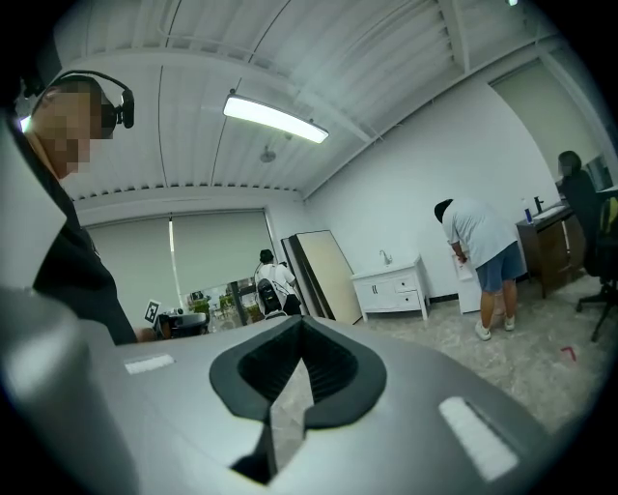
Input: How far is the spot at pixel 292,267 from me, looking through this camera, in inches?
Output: 105.0 in
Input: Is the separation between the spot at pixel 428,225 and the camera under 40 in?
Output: No
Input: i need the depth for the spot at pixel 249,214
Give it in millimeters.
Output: 2888 mm
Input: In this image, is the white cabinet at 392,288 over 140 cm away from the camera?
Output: Yes
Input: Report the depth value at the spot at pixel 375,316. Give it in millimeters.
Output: 2227 mm
